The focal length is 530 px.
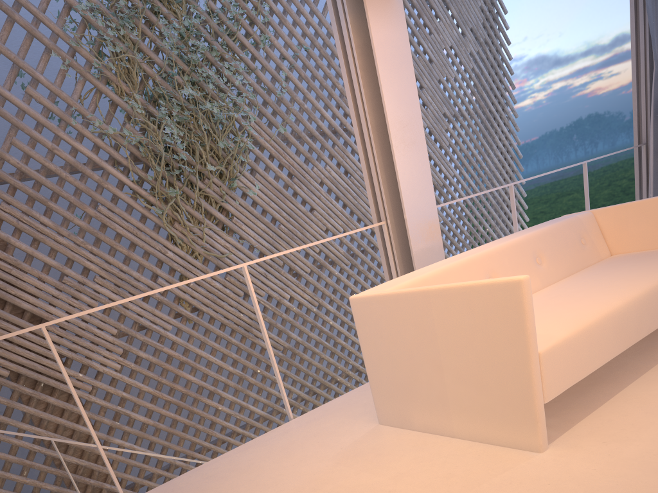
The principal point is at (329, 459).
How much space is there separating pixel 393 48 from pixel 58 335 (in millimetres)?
1888

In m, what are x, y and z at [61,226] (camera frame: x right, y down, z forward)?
(-1.26, -1.10, 2.49)

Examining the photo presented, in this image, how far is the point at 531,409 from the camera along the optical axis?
1038 millimetres

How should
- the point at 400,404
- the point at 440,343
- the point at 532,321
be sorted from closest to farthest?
the point at 532,321
the point at 440,343
the point at 400,404

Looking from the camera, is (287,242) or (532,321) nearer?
(532,321)

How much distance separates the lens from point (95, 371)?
158 inches

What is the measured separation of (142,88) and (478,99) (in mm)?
3029

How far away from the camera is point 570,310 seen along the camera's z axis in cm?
118

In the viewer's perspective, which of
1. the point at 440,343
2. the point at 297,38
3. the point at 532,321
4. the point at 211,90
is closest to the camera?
the point at 532,321

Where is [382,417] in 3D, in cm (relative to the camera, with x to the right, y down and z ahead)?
(14, -11, 143)

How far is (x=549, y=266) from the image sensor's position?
1.54 m

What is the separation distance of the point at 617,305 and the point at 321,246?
2.64 meters

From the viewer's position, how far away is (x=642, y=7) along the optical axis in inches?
97.0

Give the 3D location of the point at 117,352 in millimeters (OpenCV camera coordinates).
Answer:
(-1074, -539, 2682)

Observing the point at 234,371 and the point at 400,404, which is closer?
the point at 400,404

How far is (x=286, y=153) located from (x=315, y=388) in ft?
4.74

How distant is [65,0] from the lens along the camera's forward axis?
92.6 inches

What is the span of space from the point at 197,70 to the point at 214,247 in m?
0.91

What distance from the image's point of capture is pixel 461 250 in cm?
451

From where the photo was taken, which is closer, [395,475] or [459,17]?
[395,475]

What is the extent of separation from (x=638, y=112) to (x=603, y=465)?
2.66 meters

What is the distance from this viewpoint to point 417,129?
1676 mm

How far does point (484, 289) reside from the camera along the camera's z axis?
1.00 meters
